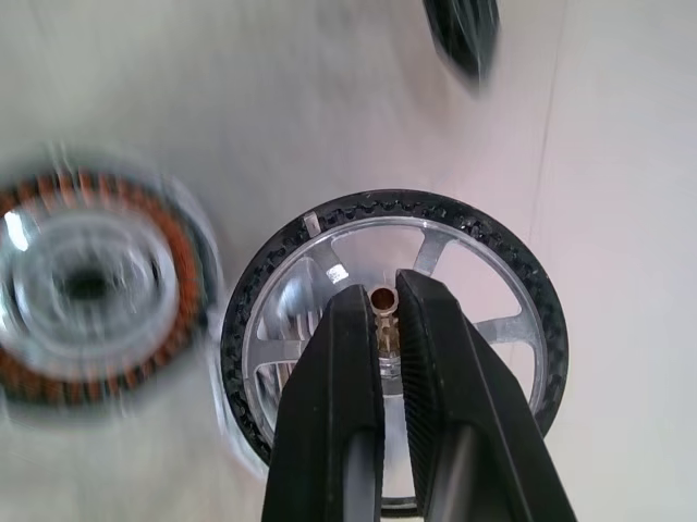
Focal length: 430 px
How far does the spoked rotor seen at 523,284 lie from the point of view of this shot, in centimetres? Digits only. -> 10.4
